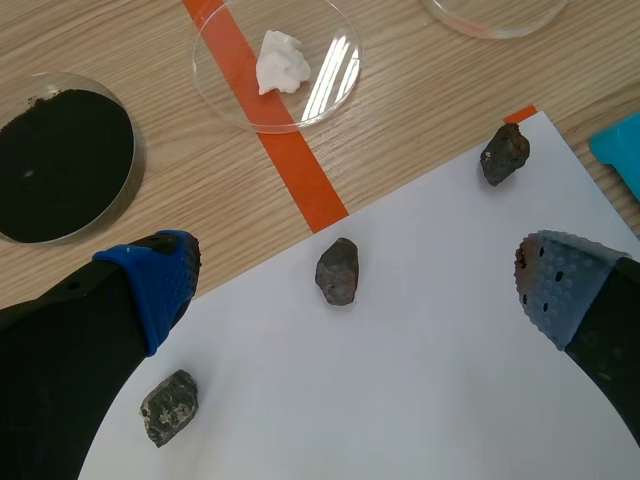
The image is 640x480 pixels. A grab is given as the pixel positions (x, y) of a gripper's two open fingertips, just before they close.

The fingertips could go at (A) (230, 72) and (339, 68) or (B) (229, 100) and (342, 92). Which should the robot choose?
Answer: A

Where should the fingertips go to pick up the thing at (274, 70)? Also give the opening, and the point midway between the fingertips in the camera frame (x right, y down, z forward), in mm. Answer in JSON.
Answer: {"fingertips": [[237, 74], [329, 62]], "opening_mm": 49, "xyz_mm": [-21, -94, 206]}

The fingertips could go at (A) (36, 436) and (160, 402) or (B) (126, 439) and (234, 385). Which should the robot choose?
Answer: B

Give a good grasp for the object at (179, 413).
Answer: [[135, 418], [220, 387]]

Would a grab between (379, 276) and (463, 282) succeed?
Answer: No

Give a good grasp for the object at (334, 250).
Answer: [[294, 269], [377, 272]]

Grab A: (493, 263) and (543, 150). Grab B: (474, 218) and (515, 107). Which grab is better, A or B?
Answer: B

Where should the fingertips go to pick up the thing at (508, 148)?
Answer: [[464, 133], [530, 190]]

